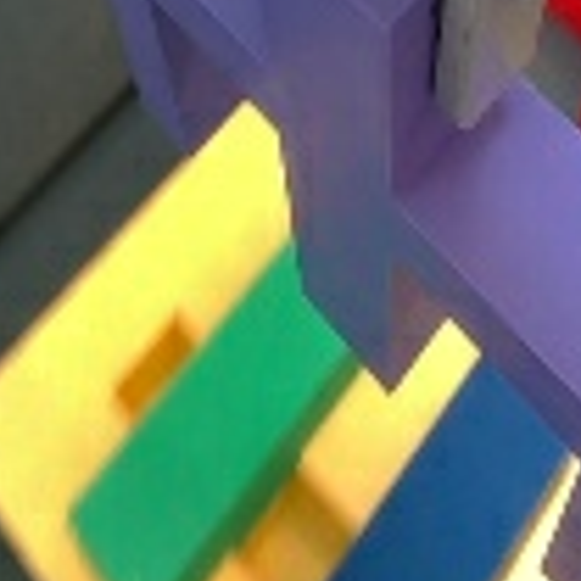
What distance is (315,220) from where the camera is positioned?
18.7 cm

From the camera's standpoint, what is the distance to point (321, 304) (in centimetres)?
21.8

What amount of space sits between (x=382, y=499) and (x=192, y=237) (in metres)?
0.116

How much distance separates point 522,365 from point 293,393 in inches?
5.97

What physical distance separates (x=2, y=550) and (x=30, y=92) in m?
0.153

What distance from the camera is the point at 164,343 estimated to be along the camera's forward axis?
1.114 ft

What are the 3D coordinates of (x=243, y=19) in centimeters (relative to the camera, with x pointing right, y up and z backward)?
(-0.9, 4.0, -17.1)

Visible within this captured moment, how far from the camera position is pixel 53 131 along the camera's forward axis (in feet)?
1.367

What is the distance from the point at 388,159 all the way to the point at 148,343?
20.3 centimetres

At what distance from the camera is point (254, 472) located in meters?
0.286

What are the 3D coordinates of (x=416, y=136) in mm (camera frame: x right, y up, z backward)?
(21, 19, -144)

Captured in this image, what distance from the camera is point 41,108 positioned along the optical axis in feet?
1.354

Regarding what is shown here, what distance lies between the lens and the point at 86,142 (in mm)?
432

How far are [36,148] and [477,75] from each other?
1.053ft

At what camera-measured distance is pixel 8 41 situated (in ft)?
1.315

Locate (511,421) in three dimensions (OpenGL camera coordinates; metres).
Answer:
(0.072, -0.031, -0.284)

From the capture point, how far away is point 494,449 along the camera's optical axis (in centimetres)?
28.2
